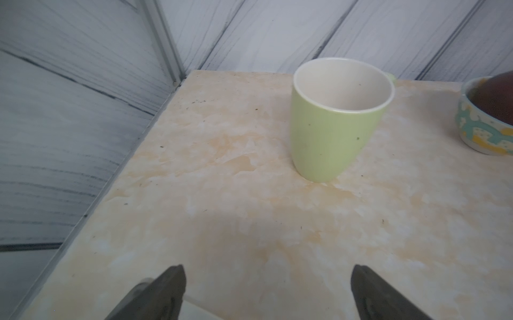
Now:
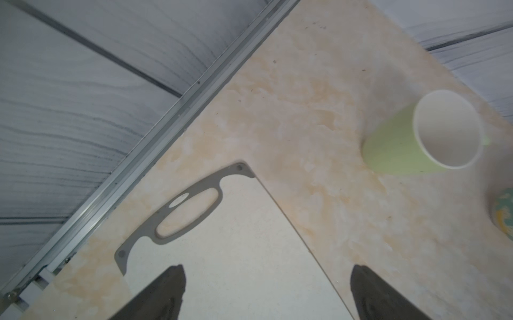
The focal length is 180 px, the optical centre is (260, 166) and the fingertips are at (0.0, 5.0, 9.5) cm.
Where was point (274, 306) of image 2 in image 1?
out of view
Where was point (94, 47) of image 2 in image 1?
out of view
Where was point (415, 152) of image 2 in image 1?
[329, 119]
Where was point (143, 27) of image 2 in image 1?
out of view
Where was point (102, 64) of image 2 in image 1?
out of view
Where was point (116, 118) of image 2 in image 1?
out of view
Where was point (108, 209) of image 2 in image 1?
out of view
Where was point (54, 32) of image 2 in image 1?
out of view
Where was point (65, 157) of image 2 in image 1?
out of view
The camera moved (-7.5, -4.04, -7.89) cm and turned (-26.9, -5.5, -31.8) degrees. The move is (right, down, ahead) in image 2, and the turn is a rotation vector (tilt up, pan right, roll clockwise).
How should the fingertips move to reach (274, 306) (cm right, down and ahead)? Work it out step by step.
In image 1: out of view, so can't triangulate
Estimated depth ≈ 23.5 cm
Right of the camera ≈ 1.7 cm
Down from the camera ≈ 17.1 cm
Offset = (right, down, depth) − fingertips = (1.7, 17.1, 23.5) − (0.0, 5.0, 9.5) = (1.7, 12.1, 14.0) cm
Between the fingers? no
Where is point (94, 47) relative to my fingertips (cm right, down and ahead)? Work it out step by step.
In image 1: out of view, so can't triangulate
Estimated depth ≈ 17.6 cm
Right of the camera ≈ -16.4 cm
Down from the camera ≈ -11.0 cm
Offset = (right, down, depth) − fingertips = (-16.4, -11.0, 17.6) − (0.0, 5.0, 9.5) = (-16.4, -16.0, 8.1) cm
Between the fingers? no
